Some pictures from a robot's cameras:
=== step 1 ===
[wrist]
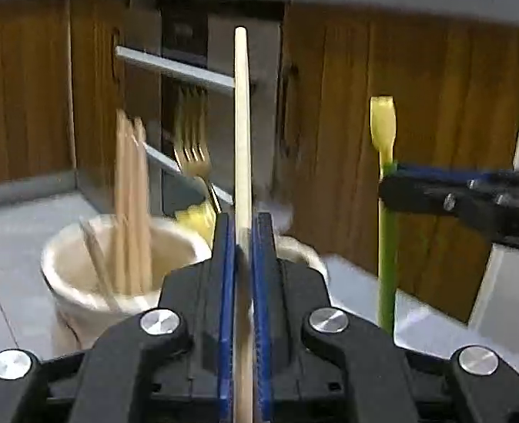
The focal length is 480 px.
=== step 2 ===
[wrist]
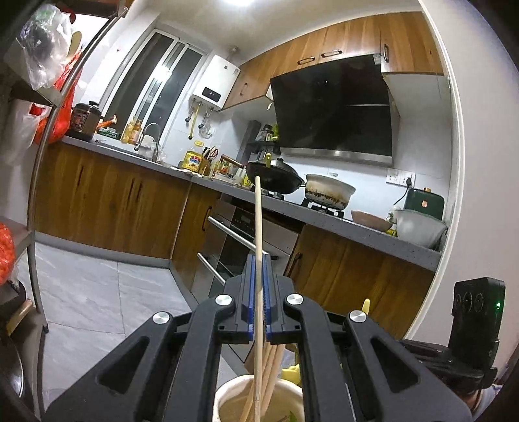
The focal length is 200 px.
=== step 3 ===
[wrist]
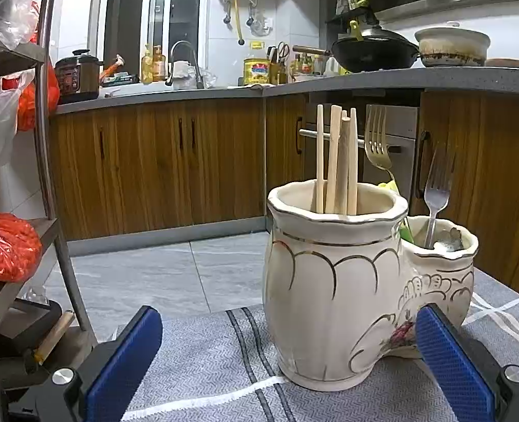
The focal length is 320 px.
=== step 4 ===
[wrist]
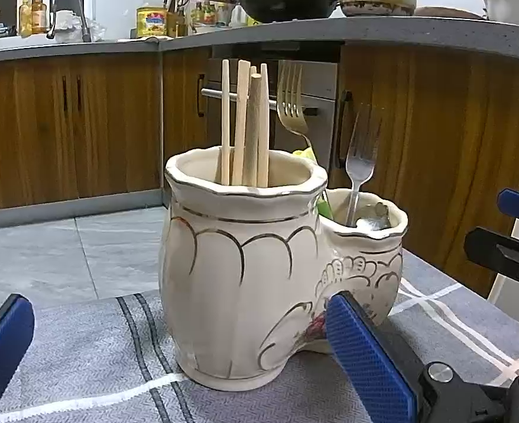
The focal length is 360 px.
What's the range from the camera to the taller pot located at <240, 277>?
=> The camera is 16.6 centimeters from the taller pot located at <240, 277>.
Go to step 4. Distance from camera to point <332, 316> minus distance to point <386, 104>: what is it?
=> Around -48.1 centimeters, I think.
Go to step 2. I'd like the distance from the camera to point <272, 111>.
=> Roughly 154.7 centimeters from the viewpoint.
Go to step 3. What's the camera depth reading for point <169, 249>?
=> 158.5 centimeters.
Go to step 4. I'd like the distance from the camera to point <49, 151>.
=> The camera is 133.7 centimeters from point <49, 151>.
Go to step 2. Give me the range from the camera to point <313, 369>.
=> The depth is 4.4 centimeters.
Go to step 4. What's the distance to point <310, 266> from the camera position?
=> I'd estimate 18.4 centimeters.
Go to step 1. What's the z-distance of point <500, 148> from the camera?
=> Roughly 48.6 centimeters.
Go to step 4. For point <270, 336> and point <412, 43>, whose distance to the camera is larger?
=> Point <412, 43> is the farther one.
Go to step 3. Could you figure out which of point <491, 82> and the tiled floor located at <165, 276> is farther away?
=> The tiled floor located at <165, 276> is farther.
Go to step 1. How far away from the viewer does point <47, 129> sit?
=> Roughly 154.8 centimeters from the viewpoint.
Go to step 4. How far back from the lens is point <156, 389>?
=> 19.8 centimeters, roughly.
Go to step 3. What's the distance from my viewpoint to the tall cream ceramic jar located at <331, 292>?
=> 16.0 centimeters.
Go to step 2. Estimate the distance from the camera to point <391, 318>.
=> Depth: 35.4 centimeters.
